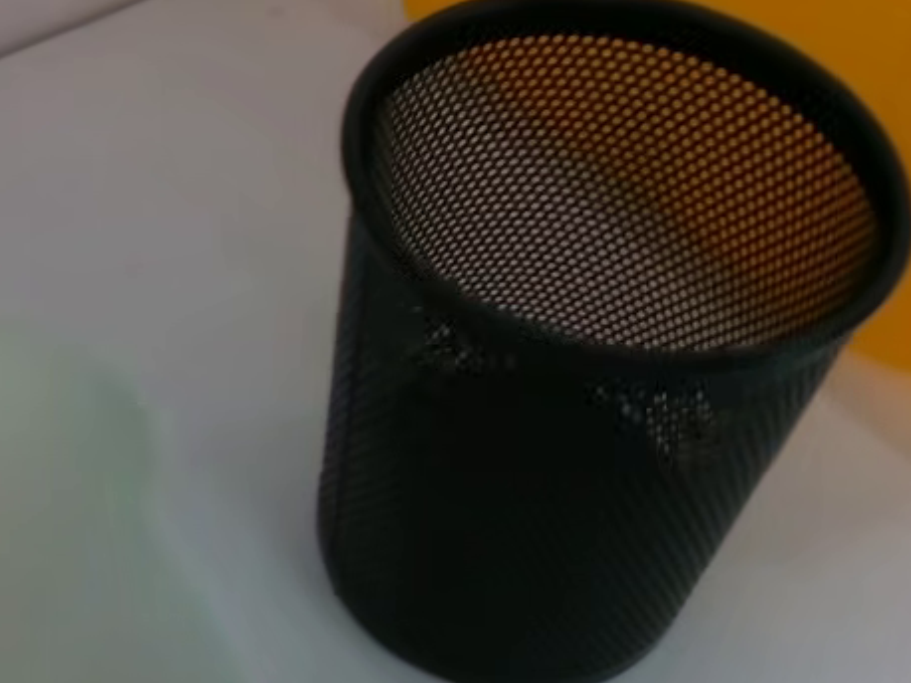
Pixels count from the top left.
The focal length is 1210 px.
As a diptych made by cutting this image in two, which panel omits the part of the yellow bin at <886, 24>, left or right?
Left
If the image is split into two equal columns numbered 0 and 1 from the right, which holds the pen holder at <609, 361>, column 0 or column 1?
Column 0
